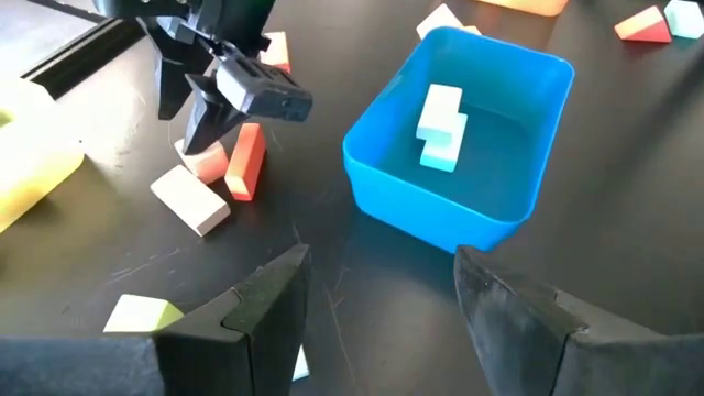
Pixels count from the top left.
the blue tray near (380, 182) approach-axis distance ahead of gripper	12.5 cm
